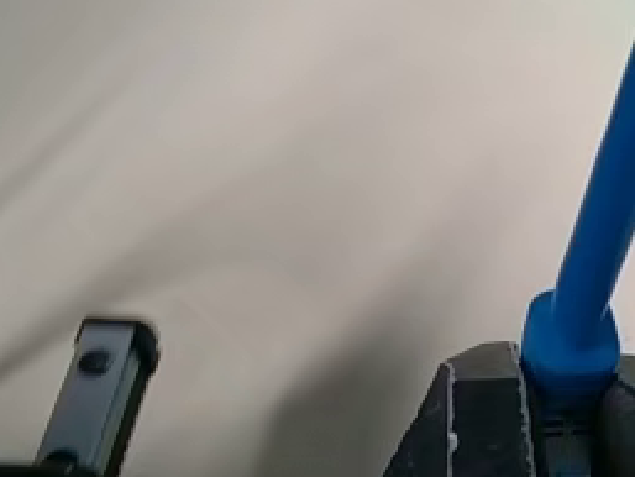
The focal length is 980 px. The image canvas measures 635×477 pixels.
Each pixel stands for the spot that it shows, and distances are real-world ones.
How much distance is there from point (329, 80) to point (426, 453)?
0.193 m

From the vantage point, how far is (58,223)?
0.260m

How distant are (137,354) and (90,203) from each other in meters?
0.090

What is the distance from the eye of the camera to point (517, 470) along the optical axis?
0.240ft

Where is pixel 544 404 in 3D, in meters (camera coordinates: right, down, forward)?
(0.023, 0.017, 0.098)

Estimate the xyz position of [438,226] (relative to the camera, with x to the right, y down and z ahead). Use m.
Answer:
(0.027, -0.003, 0.219)

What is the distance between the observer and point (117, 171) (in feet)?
0.874

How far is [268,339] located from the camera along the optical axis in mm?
215

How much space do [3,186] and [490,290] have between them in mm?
141

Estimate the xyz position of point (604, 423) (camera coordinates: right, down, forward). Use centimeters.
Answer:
(2.8, 1.8, 9.1)

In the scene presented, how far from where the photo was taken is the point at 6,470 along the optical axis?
149 mm

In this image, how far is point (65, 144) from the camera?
28.0 cm

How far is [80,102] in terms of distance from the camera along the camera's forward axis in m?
0.291

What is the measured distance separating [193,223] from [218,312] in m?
0.030

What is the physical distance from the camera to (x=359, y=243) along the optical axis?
22.3cm

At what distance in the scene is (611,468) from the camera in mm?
84
